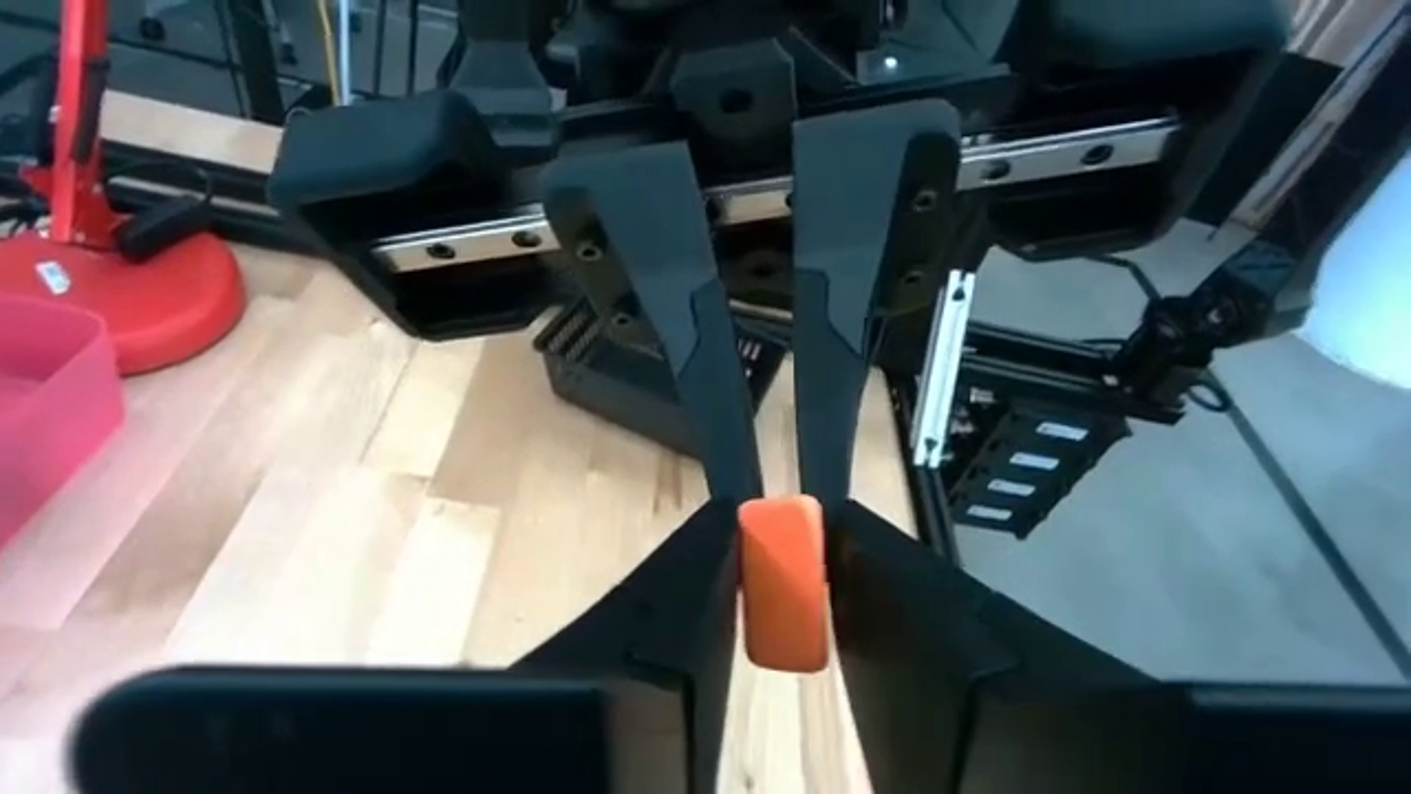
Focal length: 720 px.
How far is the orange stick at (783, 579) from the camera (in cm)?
9.4
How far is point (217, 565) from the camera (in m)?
0.38
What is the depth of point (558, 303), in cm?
18.7
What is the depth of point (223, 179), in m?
0.57
